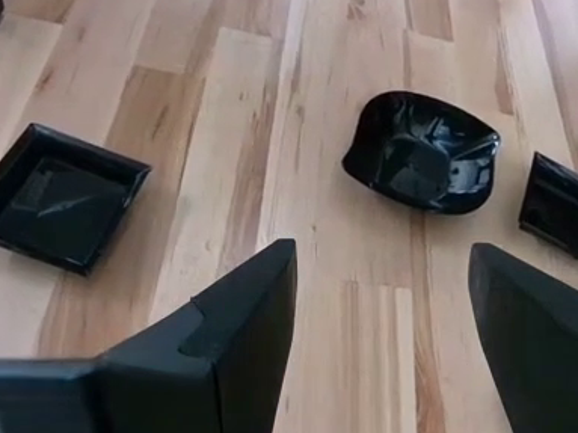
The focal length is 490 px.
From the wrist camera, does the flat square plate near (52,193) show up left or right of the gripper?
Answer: Left
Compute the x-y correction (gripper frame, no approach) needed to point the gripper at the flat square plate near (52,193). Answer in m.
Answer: Left 0.154 m, then down 0.030 m
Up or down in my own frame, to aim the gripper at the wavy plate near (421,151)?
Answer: Down
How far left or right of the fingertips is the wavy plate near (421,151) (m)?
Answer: Right 0.032 m
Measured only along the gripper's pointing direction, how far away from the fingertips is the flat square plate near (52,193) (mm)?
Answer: 122 mm
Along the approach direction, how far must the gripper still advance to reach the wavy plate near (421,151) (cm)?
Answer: 18.0 cm
